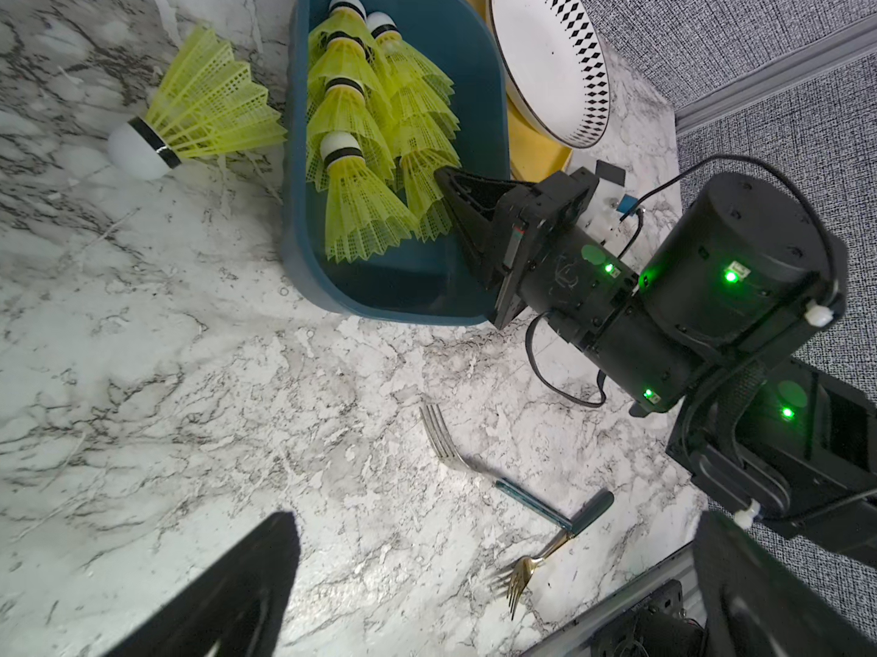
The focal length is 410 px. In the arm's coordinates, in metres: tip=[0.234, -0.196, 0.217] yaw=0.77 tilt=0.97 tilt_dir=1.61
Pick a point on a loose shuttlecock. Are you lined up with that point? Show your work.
Loose shuttlecock: pixel (196, 103)
Where the gripper would land if lowered vertically: (243, 443)
Error right in the picture ≈ -0.048 m
Error up in the picture ≈ 0.165 m
Picture right, in the arm's axes = (cos(yaw), sin(yaw)) = (cos(0.77), sin(0.77)) = (0.718, 0.696)
Picture up, in the arm's axes = (-sin(yaw), cos(yaw)) = (-0.696, 0.718)
Move = error right * picture right + error up * picture up = -0.048 * (0.718, 0.696) + 0.165 * (-0.696, 0.718) = (-0.149, 0.085) m
Target = tip + move = (0.234, -0.196) + (-0.149, 0.085) = (0.085, -0.111) m
Length of the move = sqrt((-0.149)^2 + 0.085^2) = 0.172 m
Lined up (within 0.02 m)? 0.172 >= 0.02, so no
